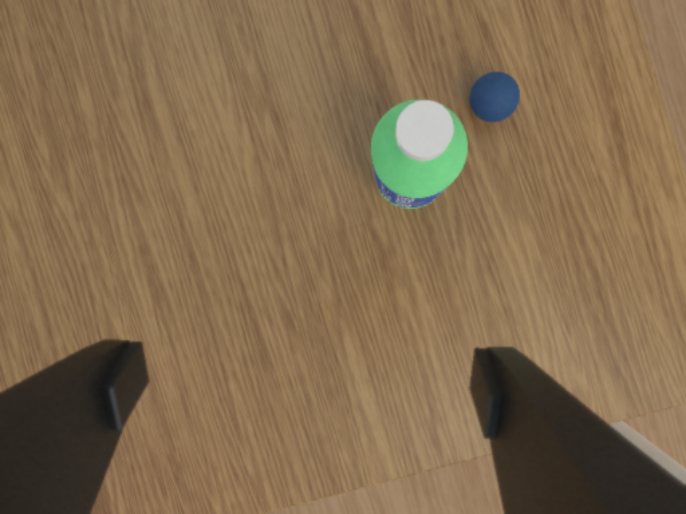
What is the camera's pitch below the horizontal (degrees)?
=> 85
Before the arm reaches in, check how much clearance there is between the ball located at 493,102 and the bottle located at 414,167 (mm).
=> 39
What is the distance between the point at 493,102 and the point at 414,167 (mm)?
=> 149
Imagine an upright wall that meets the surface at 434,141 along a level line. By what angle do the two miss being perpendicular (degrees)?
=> 0
